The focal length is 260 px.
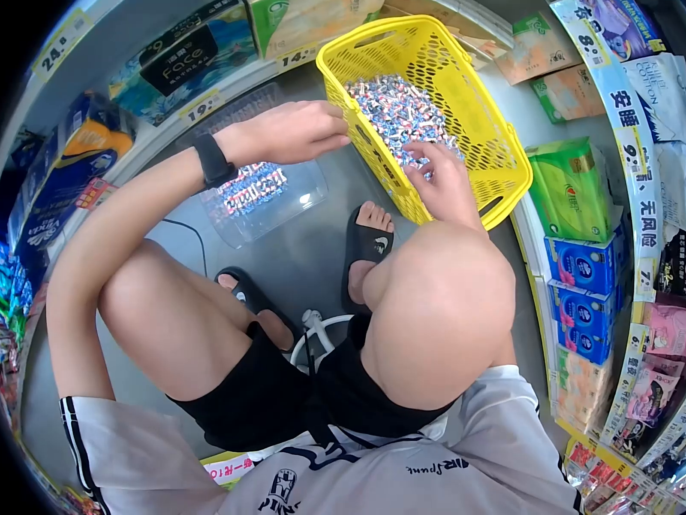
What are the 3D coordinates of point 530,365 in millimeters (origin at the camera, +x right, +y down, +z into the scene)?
(881, 518, 946)

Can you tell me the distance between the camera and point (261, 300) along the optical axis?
2.142ft

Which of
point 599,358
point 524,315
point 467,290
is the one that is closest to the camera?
point 467,290

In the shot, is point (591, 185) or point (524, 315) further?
point (524, 315)

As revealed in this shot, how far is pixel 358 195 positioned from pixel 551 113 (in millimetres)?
673

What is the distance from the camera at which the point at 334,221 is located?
67.4 centimetres

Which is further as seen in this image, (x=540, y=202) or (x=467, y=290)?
(x=540, y=202)

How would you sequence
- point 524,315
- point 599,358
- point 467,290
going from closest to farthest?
1. point 467,290
2. point 599,358
3. point 524,315

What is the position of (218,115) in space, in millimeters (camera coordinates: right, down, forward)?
(-333, -362, 554)

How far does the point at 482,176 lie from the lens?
0.590m

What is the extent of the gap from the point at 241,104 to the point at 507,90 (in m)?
0.739

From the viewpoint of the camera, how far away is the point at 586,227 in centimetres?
45.4

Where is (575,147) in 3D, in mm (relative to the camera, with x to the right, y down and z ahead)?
(520, -268, 387)

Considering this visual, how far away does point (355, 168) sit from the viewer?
0.662 meters

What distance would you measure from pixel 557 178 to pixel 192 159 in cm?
71.8

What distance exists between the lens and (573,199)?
45.1cm

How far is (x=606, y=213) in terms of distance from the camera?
0.398 meters

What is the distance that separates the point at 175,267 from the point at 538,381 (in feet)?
4.966

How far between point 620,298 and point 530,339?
19.28 inches

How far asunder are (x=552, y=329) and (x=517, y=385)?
69.3 centimetres

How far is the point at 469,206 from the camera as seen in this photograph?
31.4cm

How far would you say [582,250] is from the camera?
1.594 feet

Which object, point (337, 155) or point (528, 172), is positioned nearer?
point (528, 172)
